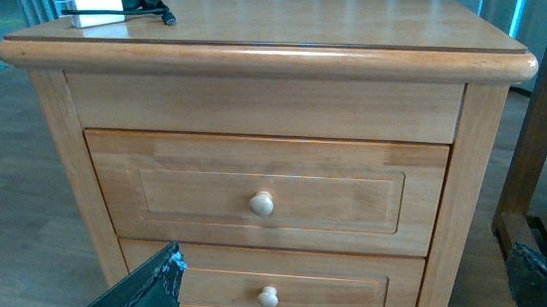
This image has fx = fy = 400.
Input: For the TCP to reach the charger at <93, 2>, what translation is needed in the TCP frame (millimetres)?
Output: 215 mm left, 14 mm up and 333 mm forward to get there.
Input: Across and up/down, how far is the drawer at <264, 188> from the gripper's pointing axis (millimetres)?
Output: In gripper coordinates, pointing the fingers straight at the drawer at <264, 188> calls for a shift of 52 mm left and 164 mm down.
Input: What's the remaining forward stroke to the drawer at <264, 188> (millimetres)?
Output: 274 mm.
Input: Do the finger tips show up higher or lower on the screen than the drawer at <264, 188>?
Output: The finger tips are lower in the picture.
